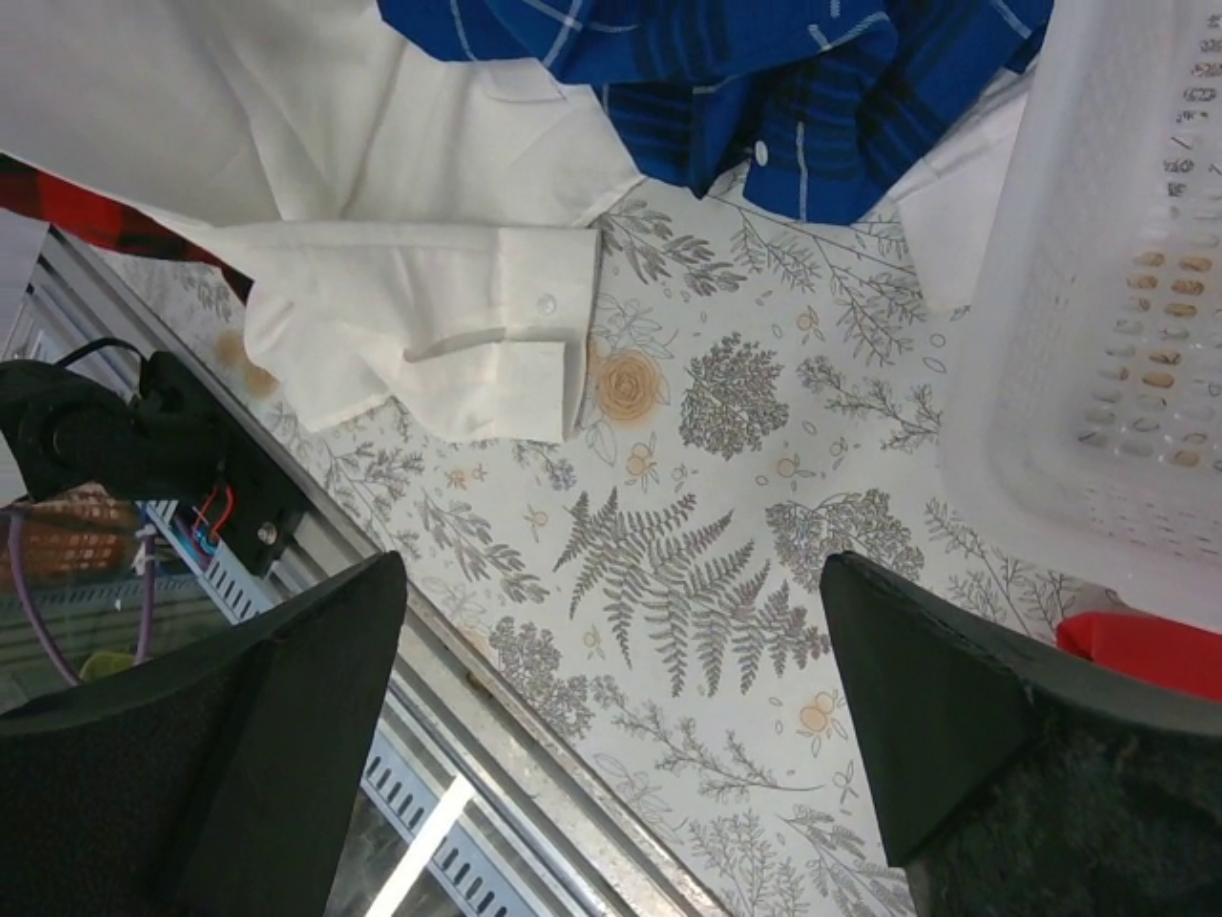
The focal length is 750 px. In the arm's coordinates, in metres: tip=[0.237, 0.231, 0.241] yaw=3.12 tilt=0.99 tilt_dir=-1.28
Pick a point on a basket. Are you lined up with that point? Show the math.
Basket: at (1079, 459)
Spot straight below the gripper: (833, 526)
Gap right in the image ≈ 0.104 m
Gap up in the image ≈ 0.029 m
Image right, in the arm's axes = (cos(yaw), sin(yaw)) = (cos(3.12), sin(3.12)) = (-1.000, 0.022)
Image up, in the arm's axes = (-sin(yaw), cos(yaw)) = (-0.022, -1.000)
Move = gap right * image right + gap up * image up = 0.104 * (-1.000, 0.022) + 0.029 * (-0.022, -1.000) = (-0.105, -0.027) m
Goal = tip + move = (0.237, 0.231) + (-0.105, -0.027) = (0.132, 0.204) m
Distance to move = sqrt((-0.105)^2 + (-0.027)^2) = 0.108 m
Lined up (within 0.02 m)? 0.108 >= 0.02, so no
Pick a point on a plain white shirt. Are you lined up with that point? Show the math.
Plain white shirt: at (396, 191)
Spot straight below the gripper: (833, 526)
Gap right in the image ≈ -0.227 m
Gap up in the image ≈ 0.188 m
Image right, in the arm's axes = (cos(yaw), sin(yaw)) = (cos(3.12), sin(3.12)) = (-1.000, 0.022)
Image up, in the arm's axes = (-sin(yaw), cos(yaw)) = (-0.022, -1.000)
Move = gap right * image right + gap up * image up = -0.227 * (-1.000, 0.022) + 0.188 * (-0.022, -1.000) = (0.223, -0.193) m
Goal = tip + move = (0.237, 0.231) + (0.223, -0.193) = (0.460, 0.038) m
Distance to move = sqrt(0.223^2 + (-0.193)^2) = 0.295 m
Lined up (within 0.02 m)? 0.295 >= 0.02, so no
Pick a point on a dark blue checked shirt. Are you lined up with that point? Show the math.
Dark blue checked shirt: at (829, 90)
Spot straight below the gripper: (833, 526)
Gap right in the image ≈ 0.014 m
Gap up in the image ≈ 0.184 m
Image right, in the arm's axes = (cos(yaw), sin(yaw)) = (cos(3.12), sin(3.12)) = (-1.000, 0.022)
Image up, in the arm's axes = (-sin(yaw), cos(yaw)) = (-0.022, -1.000)
Move = gap right * image right + gap up * image up = 0.014 * (-1.000, 0.022) + 0.184 * (-0.022, -1.000) = (-0.018, -0.184) m
Goal = tip + move = (0.237, 0.231) + (-0.018, -0.184) = (0.219, 0.047) m
Distance to move = sqrt((-0.018)^2 + (-0.184)^2) = 0.185 m
Lined up (within 0.02 m)? 0.185 >= 0.02, so no
